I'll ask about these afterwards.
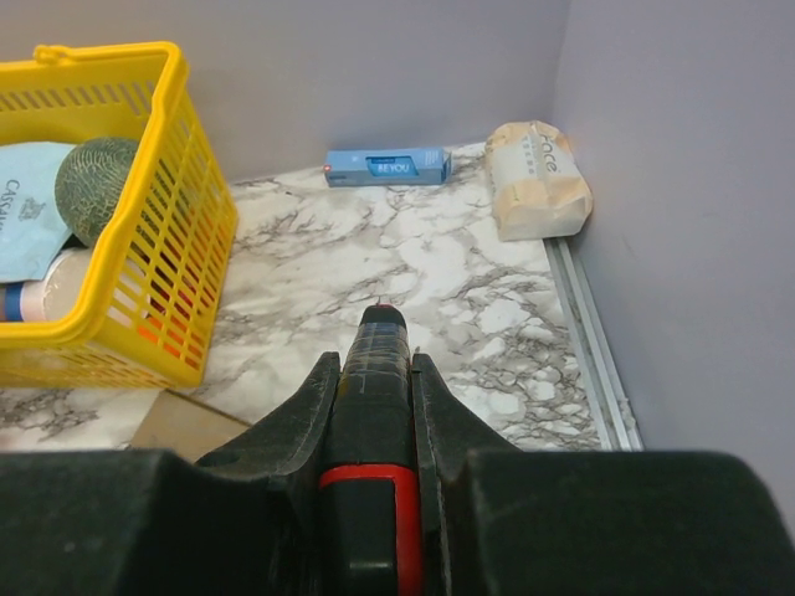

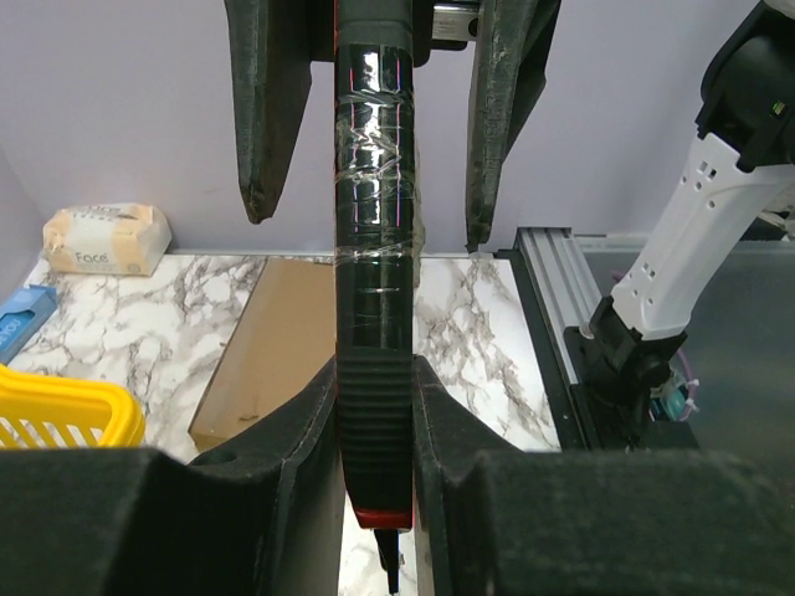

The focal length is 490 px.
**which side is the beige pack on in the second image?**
left

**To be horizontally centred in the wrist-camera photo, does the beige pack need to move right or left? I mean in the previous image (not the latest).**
left

